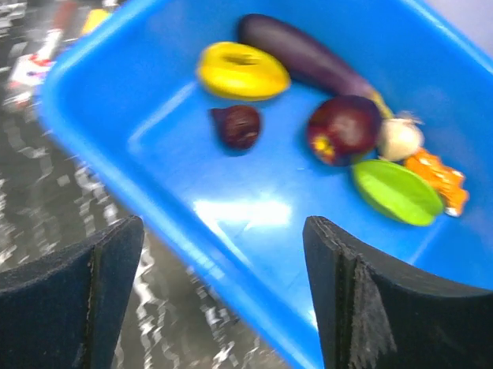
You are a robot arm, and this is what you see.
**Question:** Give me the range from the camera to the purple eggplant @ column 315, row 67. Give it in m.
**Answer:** Around 0.355 meters

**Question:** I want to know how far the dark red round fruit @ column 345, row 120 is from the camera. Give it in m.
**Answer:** Around 0.325 meters

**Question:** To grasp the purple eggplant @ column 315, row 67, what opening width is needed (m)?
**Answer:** Around 0.043 meters

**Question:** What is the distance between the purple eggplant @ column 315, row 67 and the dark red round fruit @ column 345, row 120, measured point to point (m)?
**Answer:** Around 0.071 meters

